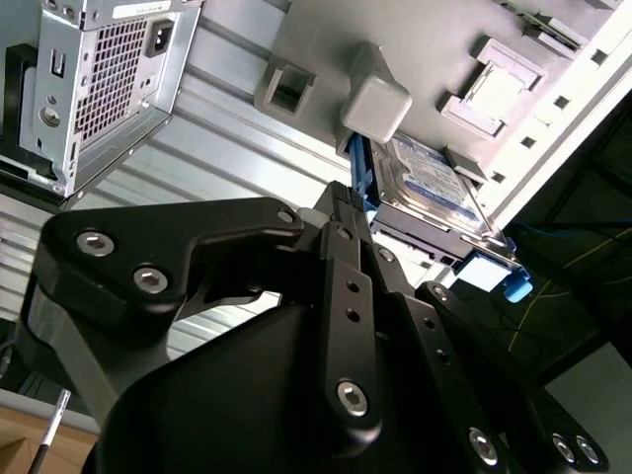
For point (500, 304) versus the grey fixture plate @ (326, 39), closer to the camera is the grey fixture plate @ (326, 39).
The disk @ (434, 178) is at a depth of 28.1 cm.
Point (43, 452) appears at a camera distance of 66.0 cm.
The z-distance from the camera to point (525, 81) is 30.6 cm.
